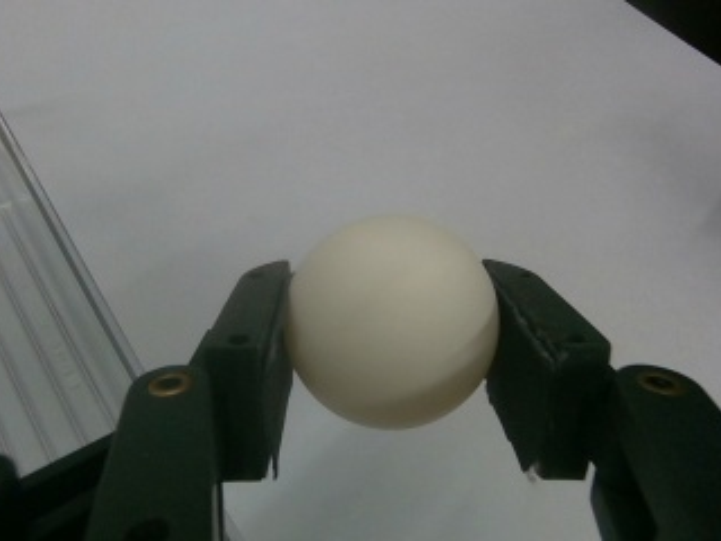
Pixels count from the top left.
Query: How much distance separates the camera from the spot at (34,28)?
1: 787 millimeters
2: 262 millimeters
3: 454 millimeters
4: 1365 millimeters
Result: 2
Query: Pick the nearer of the spot at (285,314) and the spot at (134,57).
1: the spot at (285,314)
2: the spot at (134,57)
Result: 1
Query: How big is the depth gap between the spot at (82,231) and the spot at (59,499)?
1: 54 millimeters
2: 88 millimeters
3: 33 millimeters
4: 145 millimeters
Result: 4
Query: Find out if the spot at (134,258) is farther than 340 millimeters from the camera
1: Yes
2: No
Result: 2
